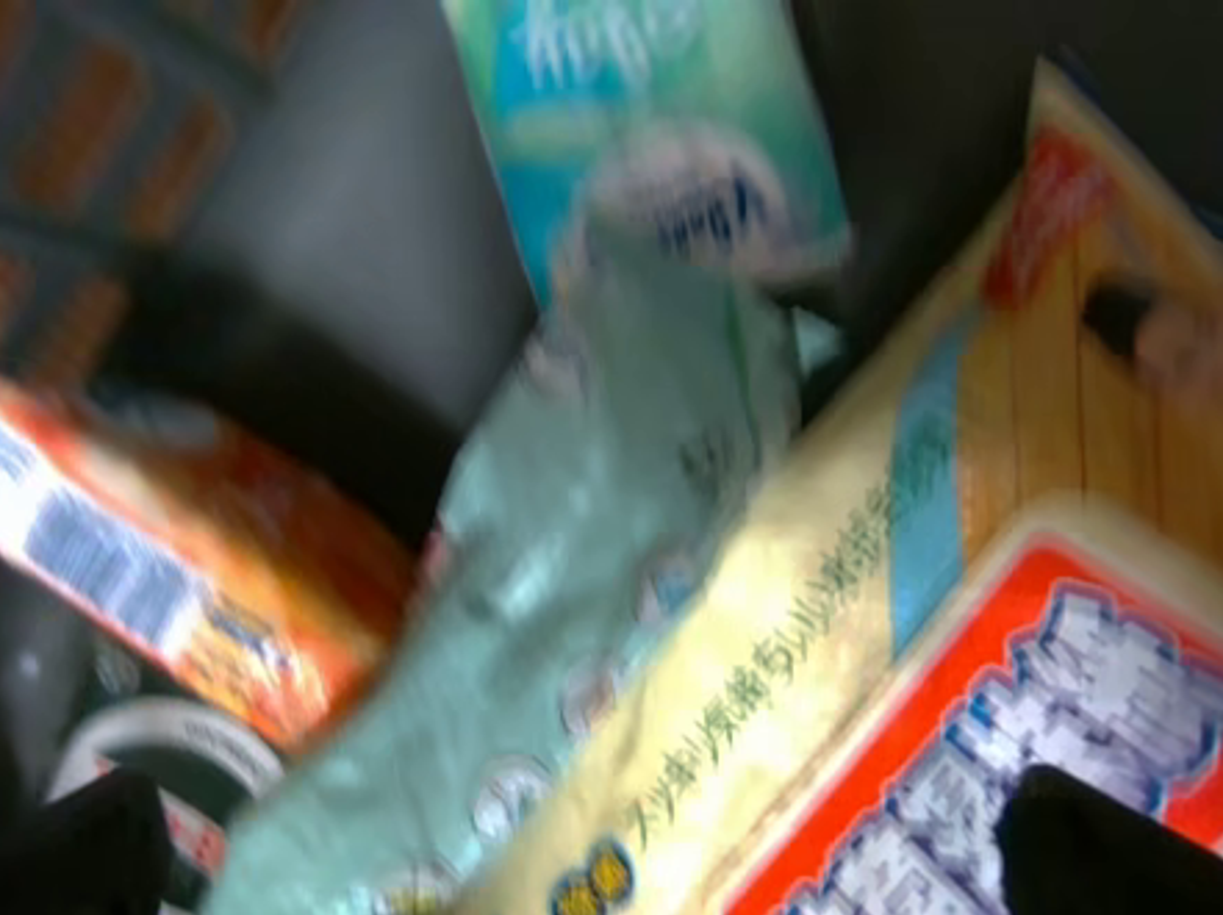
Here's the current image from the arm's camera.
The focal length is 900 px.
<question>True or false: the barcode seen at (90, 553) is not smaller than the orange packet seen at (184, 530) in real life?
(A) true
(B) false</question>
<answer>(B) false</answer>
<question>Rotate the picture so its right edge becomes the top. Is the orange packet seen at (184, 530) now below or above the pale green packet seen at (639, 95)?
(A) below
(B) above</question>
<answer>(A) below</answer>
<question>If the picture were mirrored vertically, on which side of the orange packet seen at (184, 530) would the pale green packet seen at (639, 95) show up, left or right?
(A) left
(B) right</question>
<answer>(B) right</answer>
